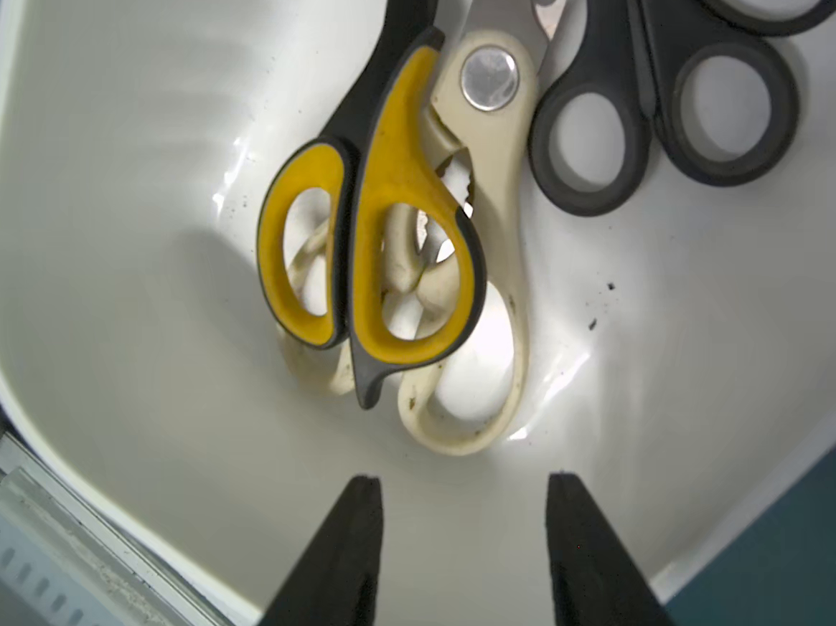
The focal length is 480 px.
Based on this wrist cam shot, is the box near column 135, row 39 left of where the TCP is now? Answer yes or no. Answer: Yes.
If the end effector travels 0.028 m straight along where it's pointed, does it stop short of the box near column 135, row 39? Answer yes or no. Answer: Yes.
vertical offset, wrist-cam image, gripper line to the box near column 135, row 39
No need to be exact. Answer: Up by 0.08 m.
